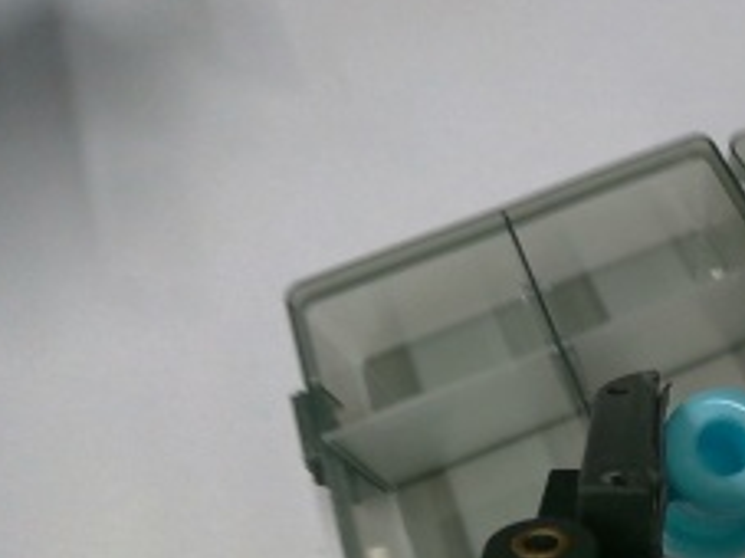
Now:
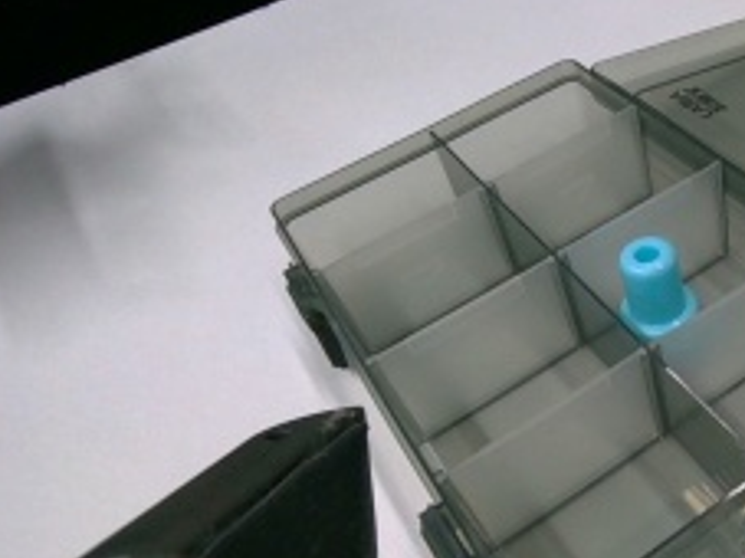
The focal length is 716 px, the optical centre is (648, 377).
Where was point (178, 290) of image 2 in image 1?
[183, 305]
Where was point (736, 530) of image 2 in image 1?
out of view
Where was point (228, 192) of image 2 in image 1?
[258, 164]
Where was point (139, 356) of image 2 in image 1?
[128, 395]
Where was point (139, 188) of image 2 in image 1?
[157, 127]
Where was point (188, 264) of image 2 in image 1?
[199, 268]
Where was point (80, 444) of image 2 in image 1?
[49, 509]
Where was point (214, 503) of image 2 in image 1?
on the gripper
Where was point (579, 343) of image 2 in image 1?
hidden
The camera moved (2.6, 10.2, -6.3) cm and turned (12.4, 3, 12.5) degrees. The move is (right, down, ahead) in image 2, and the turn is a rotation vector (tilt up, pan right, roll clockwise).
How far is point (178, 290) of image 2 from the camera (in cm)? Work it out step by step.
Match in image 1: (183, 305)
Lens distortion: small
Without the rotation = (183, 305) rotated by (-12.4, -3, -12.5) degrees = (132, 572)
Shift in y = 572 - 290 = 282 px
Pixels from centre = 572 - 377 = 195 px
Depth = (focal length * move down - pixels from centre * move ahead) / shift = (716 * 10.2 - 195 * (-6.3)) / 282 = (7303.2 - (-1228.5)) / 282 = 8531.7 / 282 = 30.3 cm
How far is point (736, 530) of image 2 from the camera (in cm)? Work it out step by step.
Match in image 1: out of view, so can't triangulate
Depth ≈ 16.0 cm
